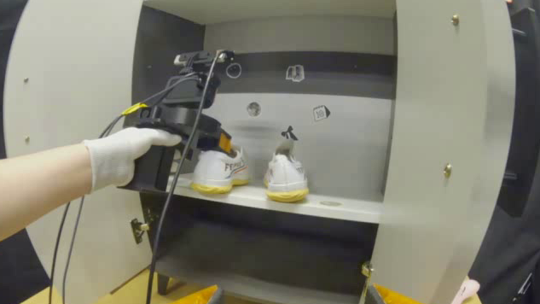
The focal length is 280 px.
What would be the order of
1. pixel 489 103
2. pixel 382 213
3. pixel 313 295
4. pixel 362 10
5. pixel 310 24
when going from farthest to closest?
pixel 310 24
pixel 362 10
pixel 313 295
pixel 382 213
pixel 489 103

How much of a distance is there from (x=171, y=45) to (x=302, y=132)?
0.404 meters

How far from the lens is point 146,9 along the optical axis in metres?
0.470

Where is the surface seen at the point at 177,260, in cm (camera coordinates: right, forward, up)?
(-21.2, 54.3, -26.6)

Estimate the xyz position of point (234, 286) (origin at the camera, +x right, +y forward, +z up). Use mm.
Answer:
(-74, 462, -288)

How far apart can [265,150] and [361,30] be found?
1.388 feet

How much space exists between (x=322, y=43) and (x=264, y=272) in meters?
0.606

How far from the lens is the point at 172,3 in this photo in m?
0.493

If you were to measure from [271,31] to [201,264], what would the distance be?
658mm

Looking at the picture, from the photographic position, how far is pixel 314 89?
639 mm

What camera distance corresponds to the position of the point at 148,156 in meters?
0.298

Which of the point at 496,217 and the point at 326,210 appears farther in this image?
the point at 496,217

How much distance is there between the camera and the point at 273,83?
66.9 cm

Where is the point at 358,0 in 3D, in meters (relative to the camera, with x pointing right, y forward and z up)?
(0.173, 0.470, 0.369)

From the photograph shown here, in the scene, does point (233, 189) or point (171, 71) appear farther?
point (171, 71)

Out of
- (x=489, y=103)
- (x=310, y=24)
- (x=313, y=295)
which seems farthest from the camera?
(x=310, y=24)

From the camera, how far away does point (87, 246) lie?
0.373m

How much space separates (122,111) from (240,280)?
0.438 m

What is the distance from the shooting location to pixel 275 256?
57.4 centimetres

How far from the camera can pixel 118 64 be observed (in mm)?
434

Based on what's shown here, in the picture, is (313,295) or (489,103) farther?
(313,295)

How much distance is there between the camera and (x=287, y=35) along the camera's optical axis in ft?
2.095

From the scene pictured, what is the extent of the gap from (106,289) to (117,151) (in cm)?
35.3
